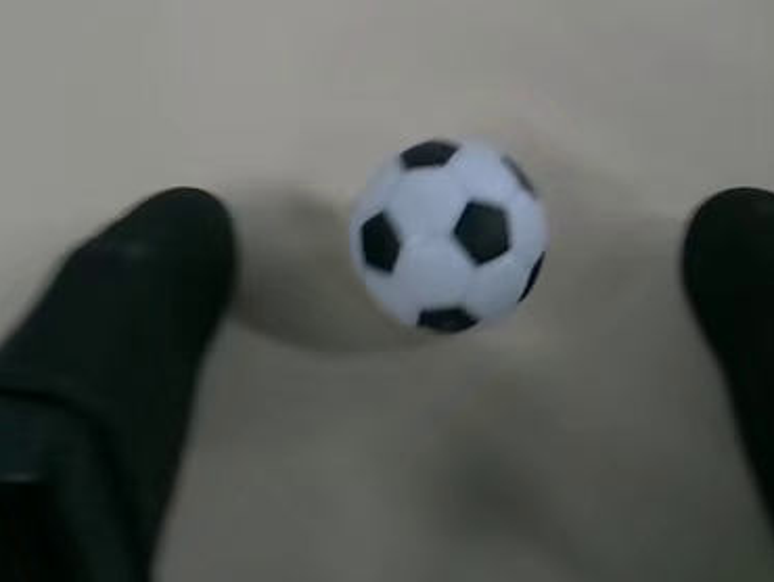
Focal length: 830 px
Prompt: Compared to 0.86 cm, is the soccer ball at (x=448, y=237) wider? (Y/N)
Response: Y

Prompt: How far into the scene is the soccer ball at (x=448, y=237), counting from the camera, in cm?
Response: 8.7

